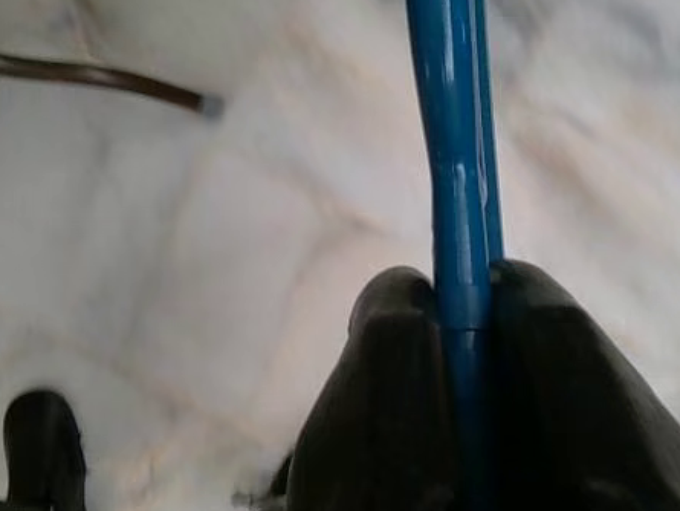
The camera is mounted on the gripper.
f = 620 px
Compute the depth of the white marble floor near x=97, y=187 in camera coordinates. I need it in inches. 26.5
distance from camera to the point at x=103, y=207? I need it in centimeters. 67.0
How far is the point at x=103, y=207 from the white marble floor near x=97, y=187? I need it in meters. 0.023
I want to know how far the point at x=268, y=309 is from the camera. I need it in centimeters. 65.0
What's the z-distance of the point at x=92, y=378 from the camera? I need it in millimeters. 640
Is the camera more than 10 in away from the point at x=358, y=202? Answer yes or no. yes
